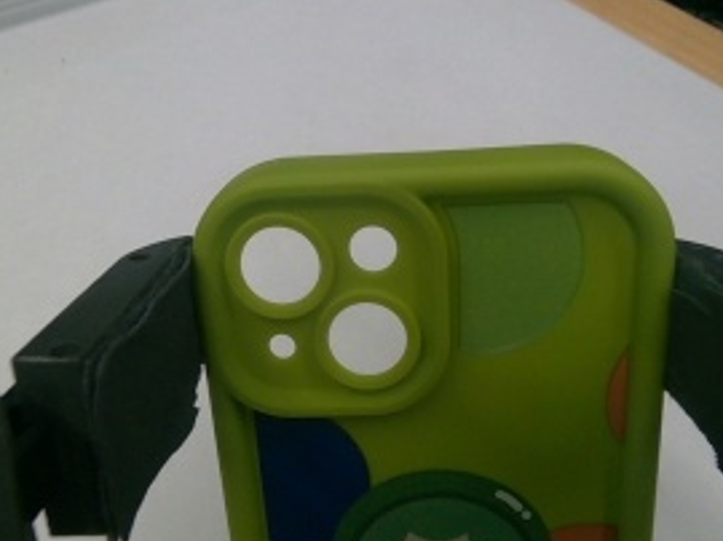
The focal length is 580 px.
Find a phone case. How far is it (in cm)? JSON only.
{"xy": [437, 285], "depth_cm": 8.5}
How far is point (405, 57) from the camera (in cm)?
32.2
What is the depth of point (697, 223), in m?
0.263
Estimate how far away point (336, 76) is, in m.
0.307
